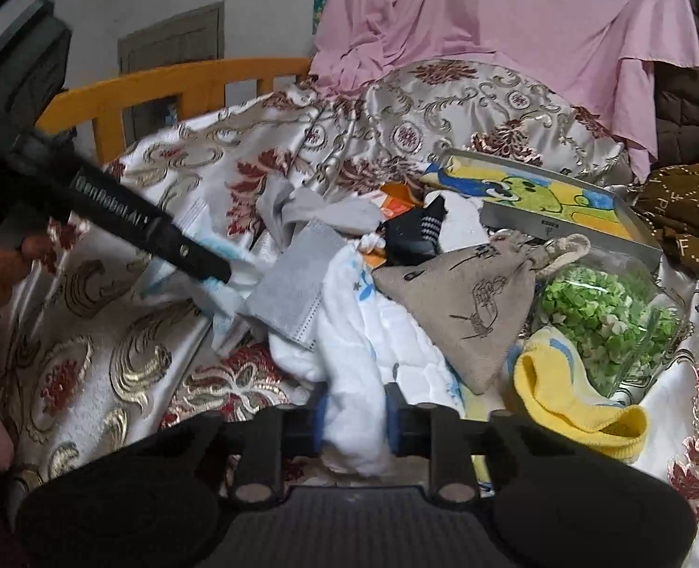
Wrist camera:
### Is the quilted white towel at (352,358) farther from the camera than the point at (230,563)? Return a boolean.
True

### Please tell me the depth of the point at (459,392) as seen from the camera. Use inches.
Roughly 7.4 in from the viewpoint.

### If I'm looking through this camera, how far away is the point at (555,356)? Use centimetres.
Depth: 18.1 cm.

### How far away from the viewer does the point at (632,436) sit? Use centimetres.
The camera is 12.0 cm from the point at (632,436).

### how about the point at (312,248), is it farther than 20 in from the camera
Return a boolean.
False

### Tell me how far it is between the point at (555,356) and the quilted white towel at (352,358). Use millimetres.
It's about 131 mm.

